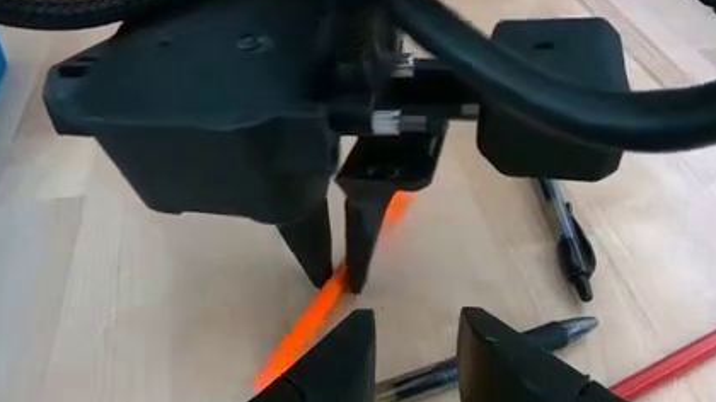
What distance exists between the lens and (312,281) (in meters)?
0.227

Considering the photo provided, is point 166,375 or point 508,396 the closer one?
point 508,396

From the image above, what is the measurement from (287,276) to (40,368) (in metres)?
0.099

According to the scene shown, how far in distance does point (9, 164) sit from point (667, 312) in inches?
12.73

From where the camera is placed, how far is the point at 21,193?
0.276m

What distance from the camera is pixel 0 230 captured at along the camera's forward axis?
0.258m

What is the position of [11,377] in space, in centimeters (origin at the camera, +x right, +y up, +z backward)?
(-12.9, -6.6, -20.3)

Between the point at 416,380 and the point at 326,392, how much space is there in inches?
5.31

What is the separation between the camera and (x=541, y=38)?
0.499ft

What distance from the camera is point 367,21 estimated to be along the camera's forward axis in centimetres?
13.5

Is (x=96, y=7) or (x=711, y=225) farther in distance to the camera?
(x=711, y=225)

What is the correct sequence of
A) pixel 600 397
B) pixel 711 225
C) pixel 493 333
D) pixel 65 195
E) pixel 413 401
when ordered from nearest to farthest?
pixel 600 397, pixel 493 333, pixel 413 401, pixel 711 225, pixel 65 195

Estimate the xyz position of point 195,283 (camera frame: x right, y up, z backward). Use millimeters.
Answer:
(-69, -35, -233)

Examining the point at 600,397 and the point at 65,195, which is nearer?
the point at 600,397

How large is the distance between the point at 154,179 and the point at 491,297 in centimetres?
14.6

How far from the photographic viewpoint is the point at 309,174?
12.8 centimetres

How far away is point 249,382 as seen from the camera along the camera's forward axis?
199 mm

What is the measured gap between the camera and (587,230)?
250 millimetres

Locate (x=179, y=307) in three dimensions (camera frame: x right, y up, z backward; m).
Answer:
(-0.073, -0.044, -0.224)

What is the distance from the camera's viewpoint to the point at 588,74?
0.136m

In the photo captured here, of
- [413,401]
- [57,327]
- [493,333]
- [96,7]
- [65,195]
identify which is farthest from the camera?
[65,195]

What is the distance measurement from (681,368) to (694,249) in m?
0.066

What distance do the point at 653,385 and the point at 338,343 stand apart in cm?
16.1
